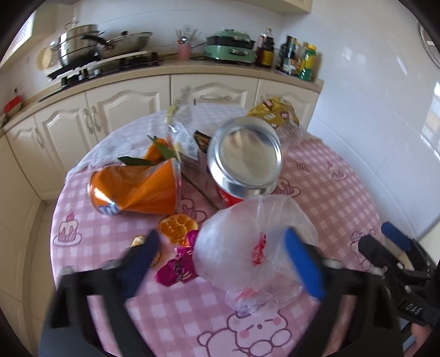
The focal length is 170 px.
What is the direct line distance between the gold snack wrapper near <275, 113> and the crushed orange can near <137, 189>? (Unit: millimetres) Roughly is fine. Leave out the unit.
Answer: 302
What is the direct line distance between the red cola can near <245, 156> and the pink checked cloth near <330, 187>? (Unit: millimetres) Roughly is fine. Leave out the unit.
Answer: 220
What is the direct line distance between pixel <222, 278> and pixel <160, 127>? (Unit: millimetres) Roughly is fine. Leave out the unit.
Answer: 311
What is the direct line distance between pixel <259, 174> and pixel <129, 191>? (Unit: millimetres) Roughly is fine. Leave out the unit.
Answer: 119
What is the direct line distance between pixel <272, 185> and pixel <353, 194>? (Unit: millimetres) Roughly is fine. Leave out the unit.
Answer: 243
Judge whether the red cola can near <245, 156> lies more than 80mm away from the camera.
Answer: Yep.
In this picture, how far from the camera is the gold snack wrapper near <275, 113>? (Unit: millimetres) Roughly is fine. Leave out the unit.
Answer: 320
